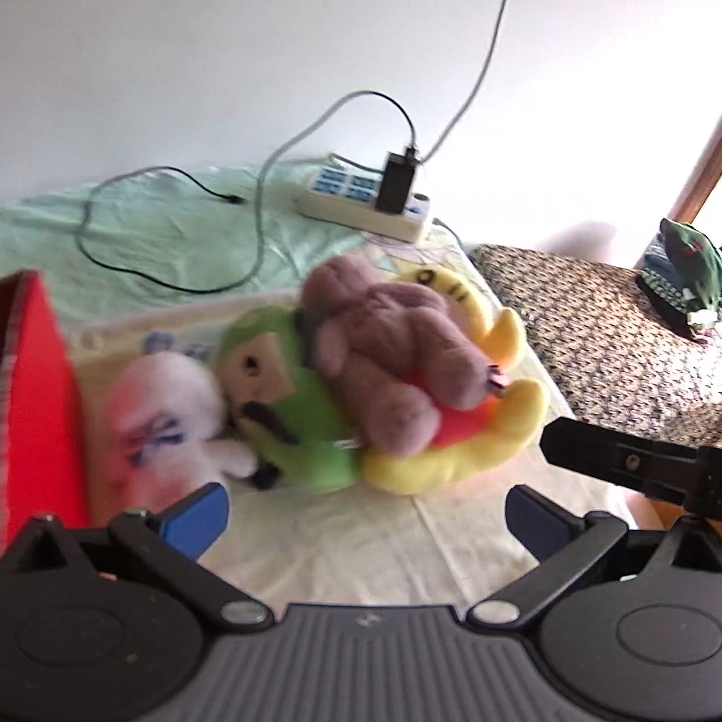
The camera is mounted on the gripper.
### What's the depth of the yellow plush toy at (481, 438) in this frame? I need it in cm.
26.7 cm.

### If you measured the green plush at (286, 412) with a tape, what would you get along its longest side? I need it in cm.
12.5 cm.

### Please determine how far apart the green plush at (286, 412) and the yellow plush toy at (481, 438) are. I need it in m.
0.123 m.

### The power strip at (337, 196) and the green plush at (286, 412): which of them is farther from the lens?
The power strip.

